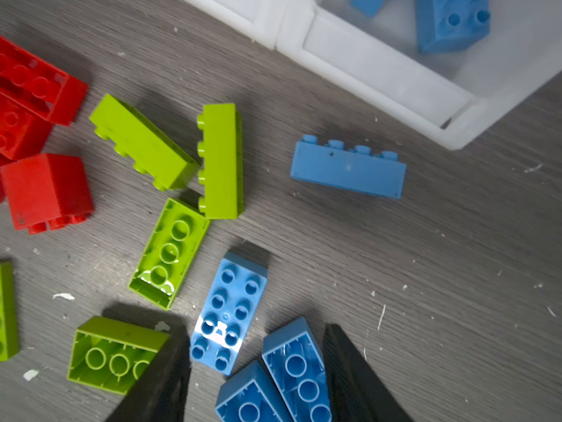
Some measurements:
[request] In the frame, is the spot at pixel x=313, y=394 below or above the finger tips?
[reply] below
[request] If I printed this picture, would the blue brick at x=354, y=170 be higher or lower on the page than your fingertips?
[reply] higher
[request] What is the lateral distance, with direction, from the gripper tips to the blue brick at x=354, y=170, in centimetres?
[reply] right: 5.6 cm
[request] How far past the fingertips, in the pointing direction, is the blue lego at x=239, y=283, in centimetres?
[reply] 6.5 cm
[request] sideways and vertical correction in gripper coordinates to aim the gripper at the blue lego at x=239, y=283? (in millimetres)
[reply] left: 11 mm and down: 42 mm
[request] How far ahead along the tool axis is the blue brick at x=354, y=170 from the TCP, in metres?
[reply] 0.079 m
